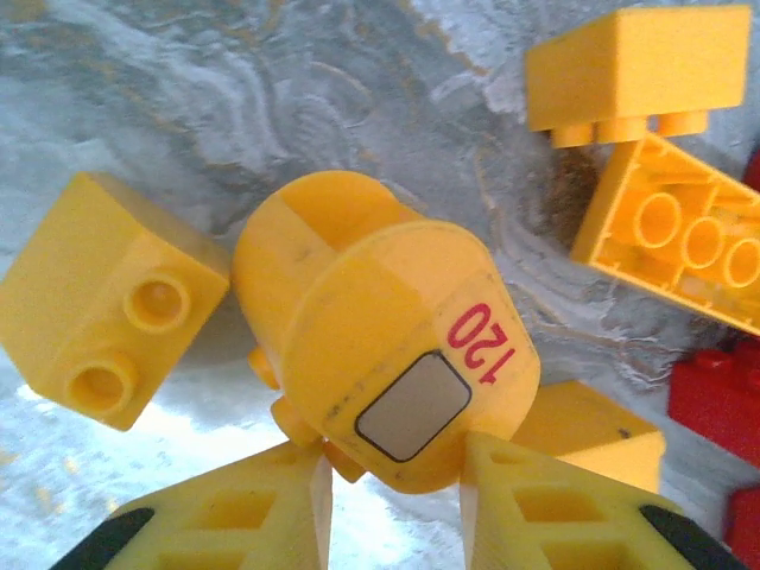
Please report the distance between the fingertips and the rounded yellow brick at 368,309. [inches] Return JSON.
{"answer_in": 1.5}
